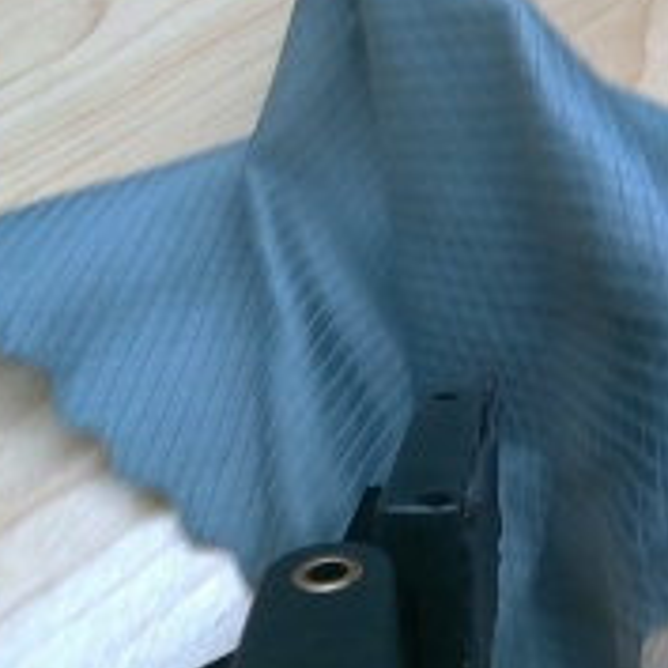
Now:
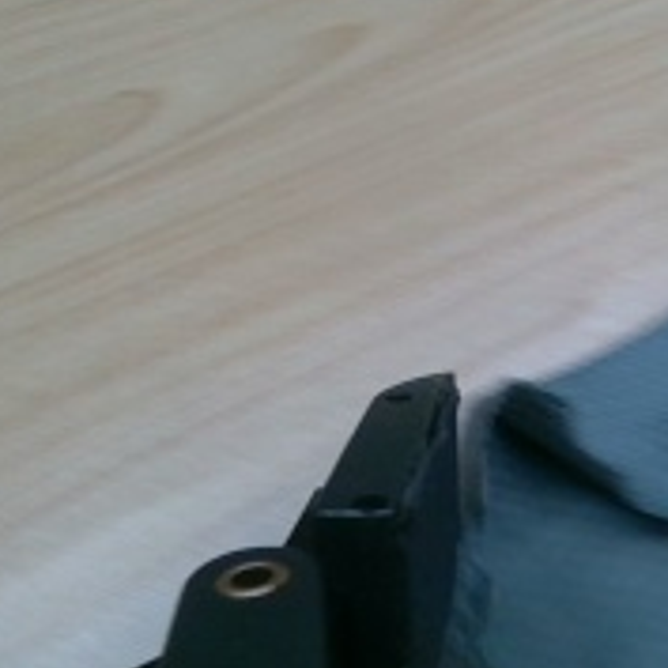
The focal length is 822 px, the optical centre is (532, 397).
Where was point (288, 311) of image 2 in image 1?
out of view
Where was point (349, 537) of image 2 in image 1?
on the gripper
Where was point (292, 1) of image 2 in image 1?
out of view
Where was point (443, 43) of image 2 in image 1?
out of view
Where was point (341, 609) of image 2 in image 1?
on the gripper
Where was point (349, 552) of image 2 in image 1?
on the gripper
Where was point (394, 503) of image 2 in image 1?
on the gripper
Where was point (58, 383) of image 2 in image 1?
out of view
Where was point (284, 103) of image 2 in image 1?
out of view
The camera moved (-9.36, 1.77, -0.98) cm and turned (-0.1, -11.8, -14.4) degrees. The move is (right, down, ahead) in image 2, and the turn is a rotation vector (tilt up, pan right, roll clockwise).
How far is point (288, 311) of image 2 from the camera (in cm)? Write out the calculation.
Same point in image 1: out of view, so can't triangulate
Depth by eye: about 15.0 cm
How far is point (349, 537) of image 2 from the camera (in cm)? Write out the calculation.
Same point in image 1: it moves with the camera, so can't triangulate
Depth by eye: about 7.4 cm
